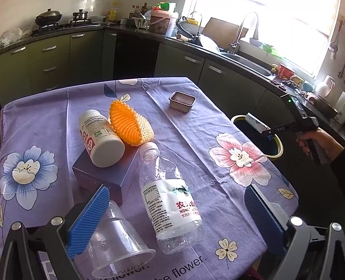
The photo places point x=105, y=50 at a depth of 154.2 centimeters.
Relative to the camera, the table at x=42, y=115 sits at a depth of 32.5 centimeters.
Along the camera's viewing axis, the bottle at x=169, y=201 is 19.1 centimeters out.
The depth of point x=210, y=250 is 20.0 centimeters.
